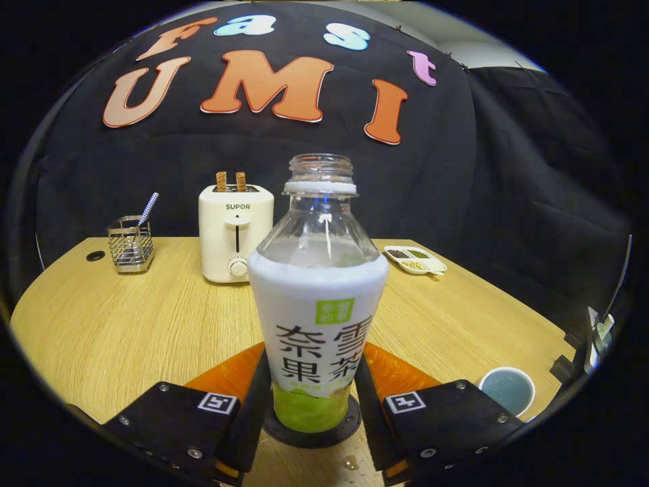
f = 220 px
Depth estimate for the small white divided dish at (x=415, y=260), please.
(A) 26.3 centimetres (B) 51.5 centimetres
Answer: (B)
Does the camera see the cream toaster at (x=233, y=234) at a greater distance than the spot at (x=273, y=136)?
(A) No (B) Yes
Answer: (A)
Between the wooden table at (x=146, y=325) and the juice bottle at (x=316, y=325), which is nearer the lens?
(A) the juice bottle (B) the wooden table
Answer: (A)
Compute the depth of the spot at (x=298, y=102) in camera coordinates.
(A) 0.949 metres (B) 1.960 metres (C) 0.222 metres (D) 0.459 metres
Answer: (D)
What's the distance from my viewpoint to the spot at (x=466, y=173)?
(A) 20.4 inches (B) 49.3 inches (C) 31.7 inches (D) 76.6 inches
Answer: (C)
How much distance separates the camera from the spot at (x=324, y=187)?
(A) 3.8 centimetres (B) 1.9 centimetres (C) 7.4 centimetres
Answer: (C)
